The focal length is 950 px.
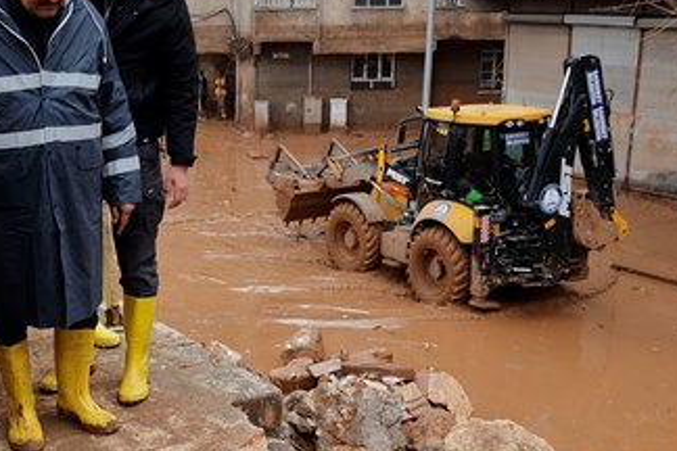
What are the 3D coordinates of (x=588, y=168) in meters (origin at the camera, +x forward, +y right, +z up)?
(10.53, 2.60, 0.59)

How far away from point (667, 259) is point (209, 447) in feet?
36.7

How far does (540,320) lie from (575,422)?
8.92ft

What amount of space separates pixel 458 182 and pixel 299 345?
338cm

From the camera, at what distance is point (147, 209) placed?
4.06 m

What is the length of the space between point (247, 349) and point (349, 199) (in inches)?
137

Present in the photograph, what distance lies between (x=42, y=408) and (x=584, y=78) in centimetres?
753

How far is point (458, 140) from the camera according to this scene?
35.5 feet

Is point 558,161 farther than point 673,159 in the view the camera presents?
No

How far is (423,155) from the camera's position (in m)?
11.3

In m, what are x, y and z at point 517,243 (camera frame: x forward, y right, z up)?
(10.75, 1.92, -0.21)

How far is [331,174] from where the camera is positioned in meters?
13.2

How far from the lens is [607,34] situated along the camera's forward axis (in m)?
17.7

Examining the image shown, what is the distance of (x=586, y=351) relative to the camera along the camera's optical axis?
1022 cm

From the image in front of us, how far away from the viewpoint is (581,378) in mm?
9453

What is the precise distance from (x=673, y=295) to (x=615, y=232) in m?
1.82

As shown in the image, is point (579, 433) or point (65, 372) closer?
point (65, 372)

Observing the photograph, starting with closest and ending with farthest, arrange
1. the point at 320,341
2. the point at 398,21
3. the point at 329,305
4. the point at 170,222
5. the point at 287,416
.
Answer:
1. the point at 287,416
2. the point at 320,341
3. the point at 329,305
4. the point at 170,222
5. the point at 398,21

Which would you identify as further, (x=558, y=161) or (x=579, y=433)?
(x=558, y=161)

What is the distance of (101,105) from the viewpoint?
3662 mm

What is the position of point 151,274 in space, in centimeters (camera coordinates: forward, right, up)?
(411, -82, -21)

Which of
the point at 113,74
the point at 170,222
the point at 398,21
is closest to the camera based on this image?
the point at 113,74

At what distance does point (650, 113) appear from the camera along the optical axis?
17.2 meters
